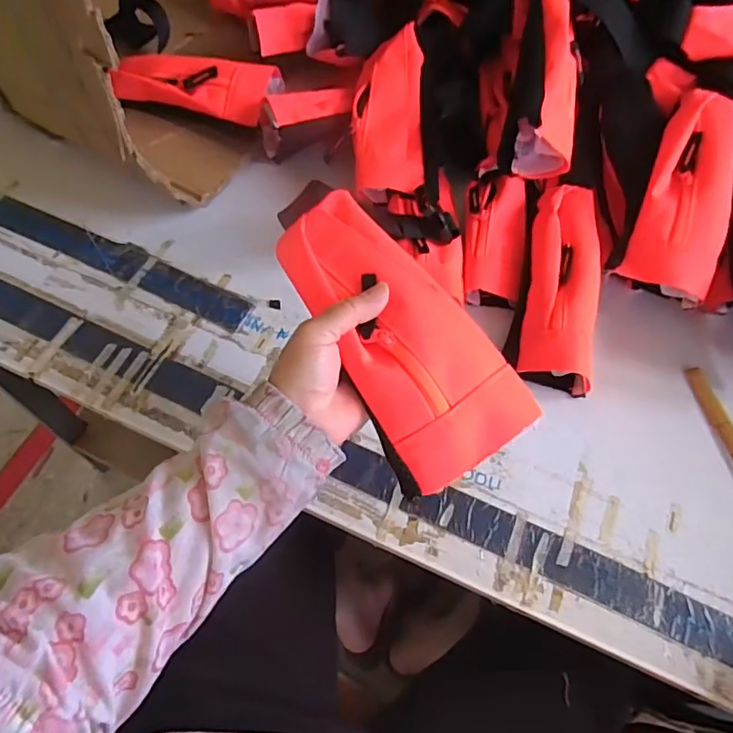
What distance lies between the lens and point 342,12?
67.9cm

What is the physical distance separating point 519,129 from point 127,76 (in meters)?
0.462

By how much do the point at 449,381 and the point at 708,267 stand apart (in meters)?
0.350

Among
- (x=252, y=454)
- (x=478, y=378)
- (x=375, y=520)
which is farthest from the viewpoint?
(x=375, y=520)

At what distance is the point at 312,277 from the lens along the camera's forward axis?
0.381 meters

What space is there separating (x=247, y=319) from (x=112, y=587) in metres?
0.326

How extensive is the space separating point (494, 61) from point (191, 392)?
53.9 centimetres

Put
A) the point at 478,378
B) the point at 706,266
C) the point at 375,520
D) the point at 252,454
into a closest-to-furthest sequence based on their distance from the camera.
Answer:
the point at 252,454
the point at 478,378
the point at 375,520
the point at 706,266

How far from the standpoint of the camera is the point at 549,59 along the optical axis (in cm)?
53.2

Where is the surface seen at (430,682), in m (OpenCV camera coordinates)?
(0.062, 0.305, 0.517)

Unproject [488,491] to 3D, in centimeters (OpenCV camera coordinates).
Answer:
(11.2, 11.5, 49.4)

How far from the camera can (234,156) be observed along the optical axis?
65.5 centimetres

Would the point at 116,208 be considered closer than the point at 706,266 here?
No

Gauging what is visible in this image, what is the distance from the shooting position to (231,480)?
0.312m

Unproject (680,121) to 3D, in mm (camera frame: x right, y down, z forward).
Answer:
(325, -253, 558)

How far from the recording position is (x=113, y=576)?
279mm

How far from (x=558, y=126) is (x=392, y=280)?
0.294 metres

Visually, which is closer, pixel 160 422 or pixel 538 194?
pixel 160 422

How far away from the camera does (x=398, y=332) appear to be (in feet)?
1.176

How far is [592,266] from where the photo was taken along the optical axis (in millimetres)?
533

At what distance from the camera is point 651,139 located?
22.51 inches

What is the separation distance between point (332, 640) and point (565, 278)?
43.2cm
